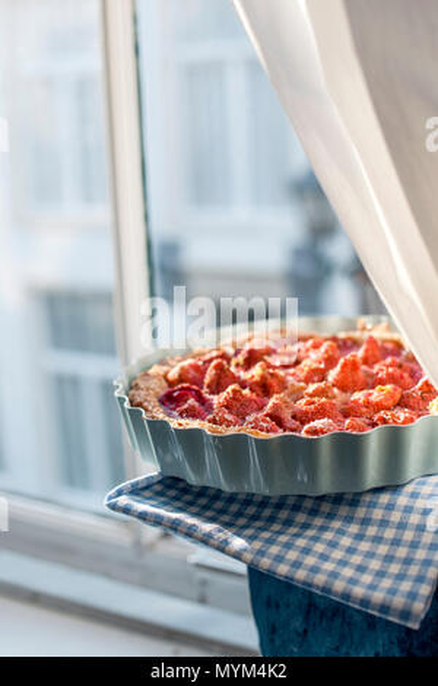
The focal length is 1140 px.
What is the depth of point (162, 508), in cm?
78.9
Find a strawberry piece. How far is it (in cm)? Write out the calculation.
Location: (373, 400)
Edges: (346, 410), (400, 391)
Span in pixels = √((400 − 346)² + (410 − 391)²) = 57 px
True span ≈ 4.0 cm
Depth = focal length × true span / span in pixels = 1140 × 4.0 / 57 = 80.0 cm
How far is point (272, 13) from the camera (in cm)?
77.7
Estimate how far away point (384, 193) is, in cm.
75.2
